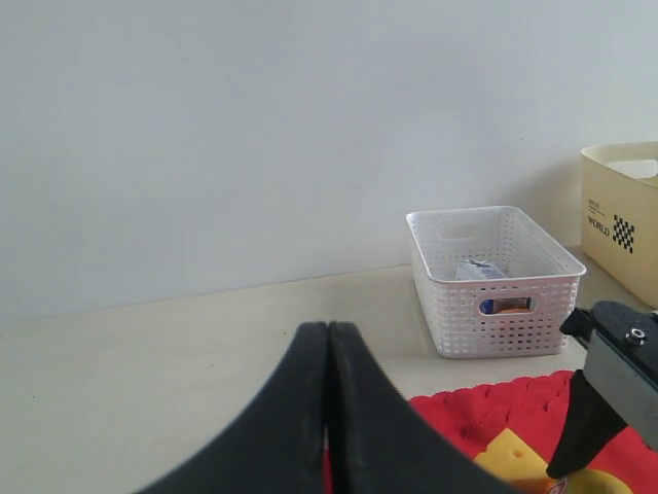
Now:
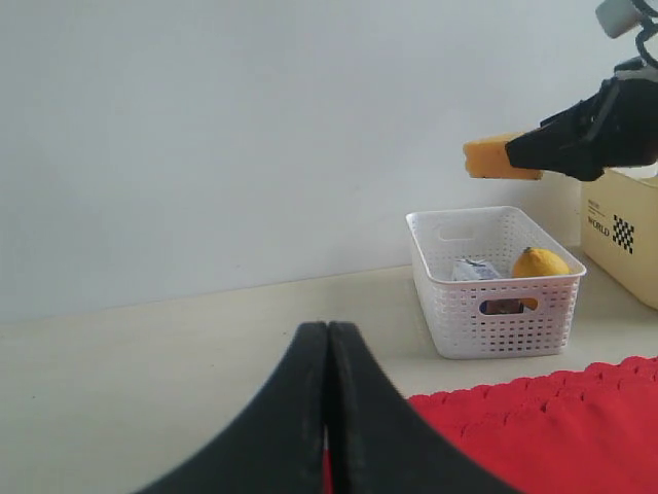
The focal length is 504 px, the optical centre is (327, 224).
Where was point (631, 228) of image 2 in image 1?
[632, 228]
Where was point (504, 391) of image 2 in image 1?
[505, 391]
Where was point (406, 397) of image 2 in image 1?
[408, 398]
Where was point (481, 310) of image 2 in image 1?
[481, 309]
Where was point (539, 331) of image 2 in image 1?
[539, 331]
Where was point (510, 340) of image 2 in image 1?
[510, 339]
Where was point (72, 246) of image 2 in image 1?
[71, 246]
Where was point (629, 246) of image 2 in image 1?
[629, 246]
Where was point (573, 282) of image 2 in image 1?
[573, 282]
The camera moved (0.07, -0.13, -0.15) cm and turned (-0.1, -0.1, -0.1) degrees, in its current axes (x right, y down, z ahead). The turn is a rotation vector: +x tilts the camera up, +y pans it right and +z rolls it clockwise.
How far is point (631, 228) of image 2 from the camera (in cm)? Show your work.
In image 1: (632, 228)
Lens distortion: small
With the camera's turn undone = (632, 228) rotated by (0.1, 0.1, 0.1) degrees = (633, 228)
Shift in x = 633 - 631 = 2 px, too small to triangulate
Depth ≈ 50.7 cm
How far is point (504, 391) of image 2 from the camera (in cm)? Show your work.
In image 1: (505, 391)
Lens distortion: small
With the camera's turn undone = (505, 391) rotated by (0.1, 0.1, 0.1) degrees = (506, 390)
Shift in x = 506 - 504 = 2 px, too small to triangulate
Depth ≈ 38.6 cm
